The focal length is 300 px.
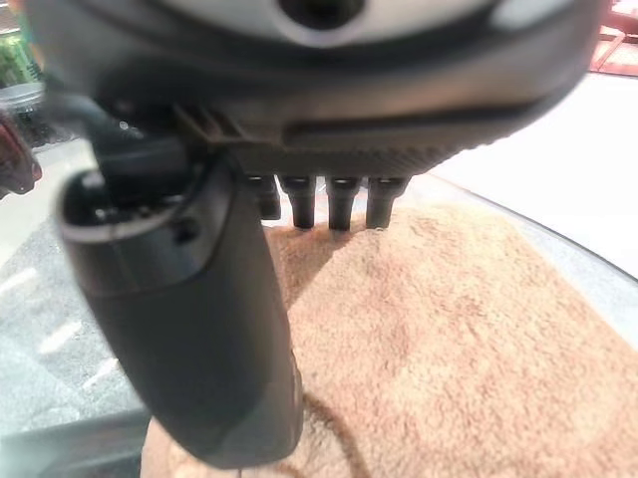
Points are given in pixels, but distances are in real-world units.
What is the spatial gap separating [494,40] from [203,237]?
0.05 meters

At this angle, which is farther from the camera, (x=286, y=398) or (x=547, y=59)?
(x=286, y=398)

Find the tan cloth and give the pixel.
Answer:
(470, 339)

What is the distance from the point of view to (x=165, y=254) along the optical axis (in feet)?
0.15

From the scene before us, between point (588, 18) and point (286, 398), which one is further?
point (286, 398)

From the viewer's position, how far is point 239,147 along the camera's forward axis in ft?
0.21

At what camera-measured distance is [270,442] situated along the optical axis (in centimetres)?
8.4

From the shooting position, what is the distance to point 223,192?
0.05 meters

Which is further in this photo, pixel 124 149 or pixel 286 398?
pixel 286 398

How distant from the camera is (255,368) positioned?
6.5 cm

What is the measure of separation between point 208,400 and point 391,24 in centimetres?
7.4

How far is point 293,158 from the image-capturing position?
81 mm

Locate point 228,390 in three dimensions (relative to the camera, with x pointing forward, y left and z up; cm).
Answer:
(6.4, 1.9, -3.0)

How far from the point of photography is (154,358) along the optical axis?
0.05m

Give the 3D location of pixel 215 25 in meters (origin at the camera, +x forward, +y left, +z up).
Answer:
(0.041, 0.014, 0.030)

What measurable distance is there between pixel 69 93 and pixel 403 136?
0.06 metres

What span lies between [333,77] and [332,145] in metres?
0.01

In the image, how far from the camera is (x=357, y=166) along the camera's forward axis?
0.09m
